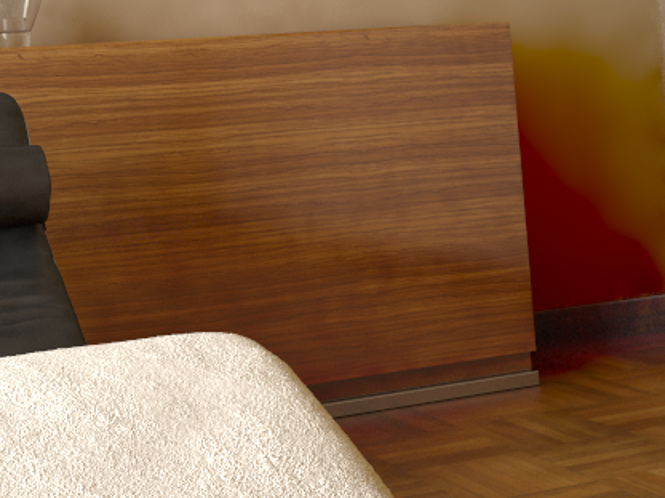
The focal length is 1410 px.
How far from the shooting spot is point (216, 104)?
3.20 m

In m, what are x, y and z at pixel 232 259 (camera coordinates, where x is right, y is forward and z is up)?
(-0.23, 3.25, -0.02)

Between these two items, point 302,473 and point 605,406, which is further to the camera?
point 605,406

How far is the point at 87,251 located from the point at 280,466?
6.31 ft

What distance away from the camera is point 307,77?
329 cm

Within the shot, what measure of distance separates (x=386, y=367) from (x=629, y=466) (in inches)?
28.9

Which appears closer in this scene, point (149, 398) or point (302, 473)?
point (302, 473)

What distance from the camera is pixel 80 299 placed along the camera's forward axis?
3112 mm

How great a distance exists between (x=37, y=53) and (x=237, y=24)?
30.6 inches

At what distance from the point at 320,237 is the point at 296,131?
25 cm

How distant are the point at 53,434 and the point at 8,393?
9cm

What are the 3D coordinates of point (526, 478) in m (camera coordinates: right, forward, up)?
(0.36, 2.82, -0.42)

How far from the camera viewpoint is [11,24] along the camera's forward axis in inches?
122

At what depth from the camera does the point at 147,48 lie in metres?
3.13

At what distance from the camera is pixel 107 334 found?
314 cm

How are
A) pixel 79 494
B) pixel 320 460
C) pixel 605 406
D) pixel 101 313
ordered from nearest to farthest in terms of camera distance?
pixel 79 494, pixel 320 460, pixel 101 313, pixel 605 406

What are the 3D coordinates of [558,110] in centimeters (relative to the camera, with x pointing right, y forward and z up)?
(65, 409, 40)

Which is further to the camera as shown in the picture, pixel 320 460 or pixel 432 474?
pixel 432 474

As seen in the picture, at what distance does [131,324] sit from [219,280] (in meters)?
0.22

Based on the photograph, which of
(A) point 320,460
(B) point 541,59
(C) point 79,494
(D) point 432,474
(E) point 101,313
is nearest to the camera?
(C) point 79,494

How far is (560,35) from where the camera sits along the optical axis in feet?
13.4

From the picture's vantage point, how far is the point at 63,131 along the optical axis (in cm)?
306

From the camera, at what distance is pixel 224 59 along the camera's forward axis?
320 centimetres
